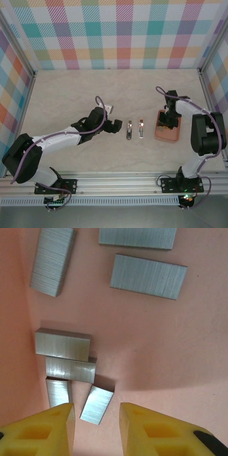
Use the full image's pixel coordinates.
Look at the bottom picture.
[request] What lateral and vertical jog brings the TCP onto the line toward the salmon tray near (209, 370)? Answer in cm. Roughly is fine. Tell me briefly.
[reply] 6 centimeters right and 2 centimeters up in the gripper frame.
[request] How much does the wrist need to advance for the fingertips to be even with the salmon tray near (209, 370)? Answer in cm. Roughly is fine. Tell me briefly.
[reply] Roughly 1 centimeter.
